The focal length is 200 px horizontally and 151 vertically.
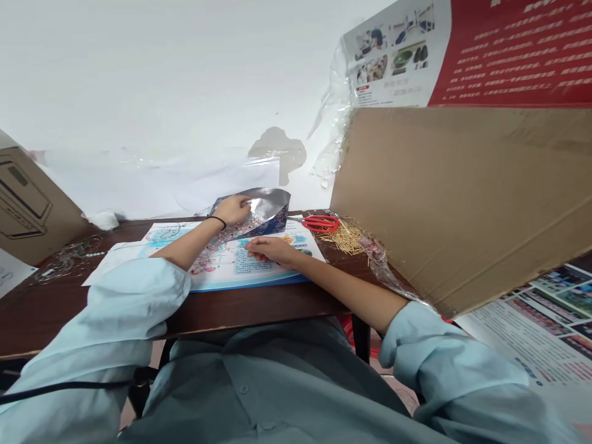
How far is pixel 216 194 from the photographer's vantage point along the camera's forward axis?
20.34 inches

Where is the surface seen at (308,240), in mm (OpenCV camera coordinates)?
(30, 62, 494)

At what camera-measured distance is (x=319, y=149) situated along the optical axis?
0.50 meters

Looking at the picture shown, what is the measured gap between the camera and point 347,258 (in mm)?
444

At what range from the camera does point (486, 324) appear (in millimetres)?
297

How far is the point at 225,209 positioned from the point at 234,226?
12.5cm

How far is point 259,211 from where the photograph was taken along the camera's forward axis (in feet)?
1.85

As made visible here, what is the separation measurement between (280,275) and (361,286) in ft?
0.50

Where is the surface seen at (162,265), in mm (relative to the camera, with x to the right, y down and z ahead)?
(-175, 76, 245)

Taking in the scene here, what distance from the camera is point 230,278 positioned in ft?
1.21

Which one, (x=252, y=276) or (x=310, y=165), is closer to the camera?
(x=252, y=276)

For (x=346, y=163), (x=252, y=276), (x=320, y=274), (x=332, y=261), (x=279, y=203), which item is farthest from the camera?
(x=279, y=203)

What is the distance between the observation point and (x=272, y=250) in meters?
0.35

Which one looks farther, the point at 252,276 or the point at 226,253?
the point at 226,253

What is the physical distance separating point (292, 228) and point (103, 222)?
1.603ft

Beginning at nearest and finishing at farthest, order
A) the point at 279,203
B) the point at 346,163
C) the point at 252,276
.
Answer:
1. the point at 252,276
2. the point at 346,163
3. the point at 279,203

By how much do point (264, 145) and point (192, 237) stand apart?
13.00 inches

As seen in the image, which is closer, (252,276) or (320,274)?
(320,274)

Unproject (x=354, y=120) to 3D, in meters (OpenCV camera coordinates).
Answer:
(0.124, -0.293, 0.438)

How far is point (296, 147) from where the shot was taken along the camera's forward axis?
0.49 m

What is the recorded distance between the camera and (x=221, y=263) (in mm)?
405

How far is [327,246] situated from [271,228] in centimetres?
14.8

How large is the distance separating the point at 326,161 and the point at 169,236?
485mm
